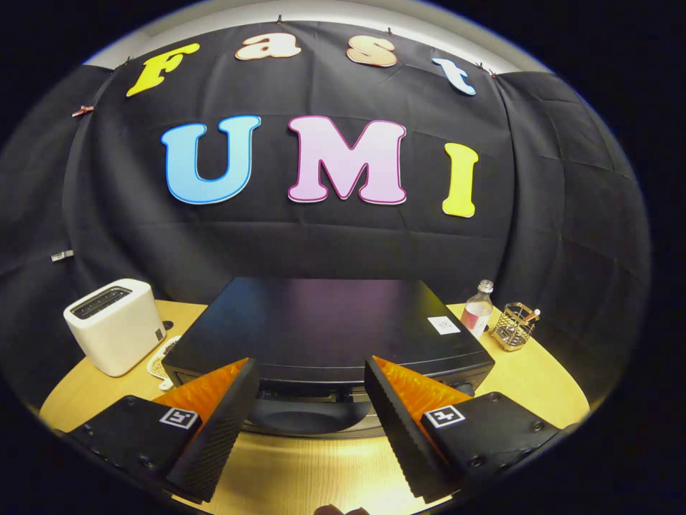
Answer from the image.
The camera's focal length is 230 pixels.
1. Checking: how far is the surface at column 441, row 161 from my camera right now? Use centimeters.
70.4 centimeters
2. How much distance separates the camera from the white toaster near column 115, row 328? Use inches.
9.3 inches
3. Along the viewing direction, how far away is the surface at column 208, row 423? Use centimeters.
5.6 centimeters
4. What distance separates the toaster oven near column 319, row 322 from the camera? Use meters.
0.241 meters
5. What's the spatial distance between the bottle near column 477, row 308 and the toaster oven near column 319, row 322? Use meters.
0.342 meters
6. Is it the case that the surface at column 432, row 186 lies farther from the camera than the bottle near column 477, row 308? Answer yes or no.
yes
